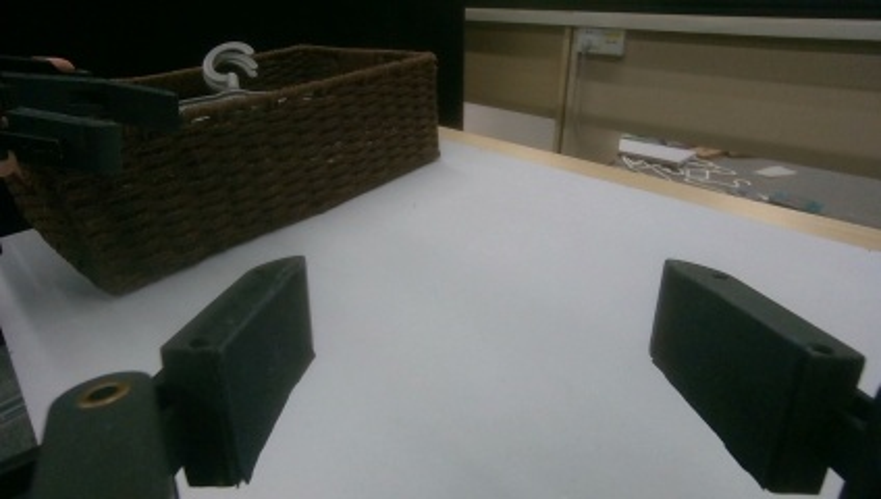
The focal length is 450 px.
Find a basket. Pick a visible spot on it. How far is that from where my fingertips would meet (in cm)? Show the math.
Where the fingertips would meet: at (475, 276), depth ≈ 11.2 cm
Basket: at (273, 154), depth ≈ 39.3 cm
Forward = object depth - fingertip depth = 39.3 - 11.2 = 28.1 cm
Right of the fingertips ≈ -15.4 cm
Down from the fingertips ≈ -8.9 cm
Straight-line distance = sqrt(forward^2 + right^2 + down^2) = sqrt(28.1^2 + (-15.4)^2 + (-8.9)^2) = 33.3 cm
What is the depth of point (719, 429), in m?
0.081
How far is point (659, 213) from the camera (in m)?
0.425
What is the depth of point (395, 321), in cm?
30.7
